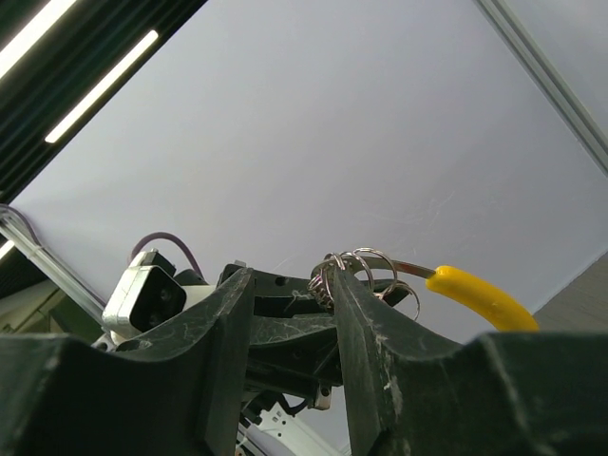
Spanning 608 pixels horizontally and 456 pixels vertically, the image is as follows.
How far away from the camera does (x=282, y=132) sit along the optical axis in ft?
2.553

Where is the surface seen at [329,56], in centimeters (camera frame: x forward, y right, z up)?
(75.8, 6.2, 35.9)

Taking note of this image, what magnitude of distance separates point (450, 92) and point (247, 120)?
428 millimetres

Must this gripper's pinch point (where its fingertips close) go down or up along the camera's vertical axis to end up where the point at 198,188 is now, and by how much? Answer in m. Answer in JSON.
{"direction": "up", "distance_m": 0.111}

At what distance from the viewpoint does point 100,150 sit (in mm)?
775

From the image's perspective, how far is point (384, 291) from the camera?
0.660 ft

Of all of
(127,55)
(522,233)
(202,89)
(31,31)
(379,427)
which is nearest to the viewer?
(379,427)

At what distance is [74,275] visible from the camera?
806 mm

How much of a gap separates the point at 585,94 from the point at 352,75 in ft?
1.507

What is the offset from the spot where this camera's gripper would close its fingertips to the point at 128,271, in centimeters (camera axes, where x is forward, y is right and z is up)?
(9.3, -10.9, -0.8)

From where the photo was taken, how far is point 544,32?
700 mm

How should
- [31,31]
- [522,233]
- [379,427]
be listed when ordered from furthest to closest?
[31,31] > [522,233] > [379,427]

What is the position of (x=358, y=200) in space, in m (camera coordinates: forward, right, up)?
(0.803, 0.128, 0.068)

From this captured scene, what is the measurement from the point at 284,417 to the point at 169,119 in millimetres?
607

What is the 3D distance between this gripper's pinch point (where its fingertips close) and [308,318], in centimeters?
7.7

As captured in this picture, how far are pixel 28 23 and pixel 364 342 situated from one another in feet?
9.016

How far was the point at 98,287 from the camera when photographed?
2.678 ft

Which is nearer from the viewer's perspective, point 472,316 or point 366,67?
point 366,67

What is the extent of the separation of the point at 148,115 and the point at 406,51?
21.50 inches

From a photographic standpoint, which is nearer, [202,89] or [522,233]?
[202,89]

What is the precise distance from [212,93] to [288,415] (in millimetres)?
620

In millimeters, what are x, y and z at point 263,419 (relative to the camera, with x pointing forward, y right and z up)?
(574, -55, -290)

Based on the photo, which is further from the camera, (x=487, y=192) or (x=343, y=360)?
(x=487, y=192)

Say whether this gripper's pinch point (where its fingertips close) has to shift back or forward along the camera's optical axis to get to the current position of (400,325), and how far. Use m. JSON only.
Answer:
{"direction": "back", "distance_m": 0.062}

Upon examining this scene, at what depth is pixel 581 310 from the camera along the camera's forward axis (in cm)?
70.9

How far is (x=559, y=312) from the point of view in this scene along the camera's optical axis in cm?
74.5

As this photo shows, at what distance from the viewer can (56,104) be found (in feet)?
8.697
